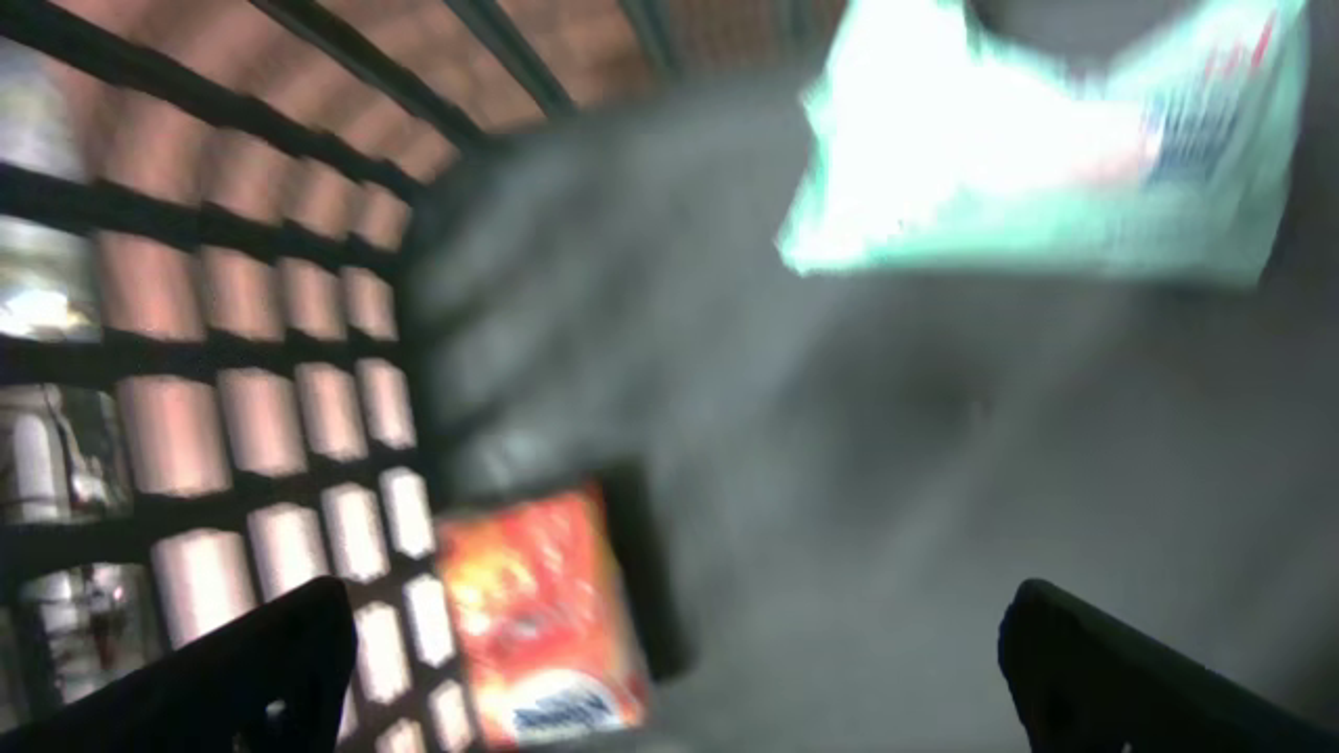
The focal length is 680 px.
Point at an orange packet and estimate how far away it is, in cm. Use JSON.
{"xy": [555, 668], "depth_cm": 20.2}
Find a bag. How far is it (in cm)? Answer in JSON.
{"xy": [1007, 160], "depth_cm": 17.3}
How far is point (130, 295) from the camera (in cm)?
14.2
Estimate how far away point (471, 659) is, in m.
0.205
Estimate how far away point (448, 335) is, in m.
0.235
